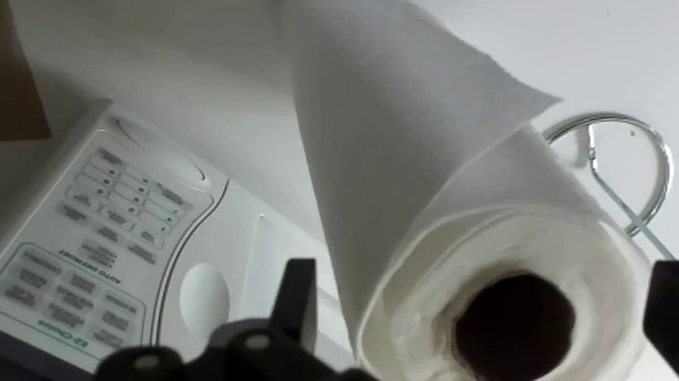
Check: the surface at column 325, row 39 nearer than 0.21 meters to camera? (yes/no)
No
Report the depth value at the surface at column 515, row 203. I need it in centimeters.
~17.2 centimeters
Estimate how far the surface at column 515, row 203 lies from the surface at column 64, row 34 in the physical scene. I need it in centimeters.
~35.7 centimeters
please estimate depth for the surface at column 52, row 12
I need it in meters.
~0.415 meters
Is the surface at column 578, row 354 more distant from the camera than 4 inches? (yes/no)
Yes
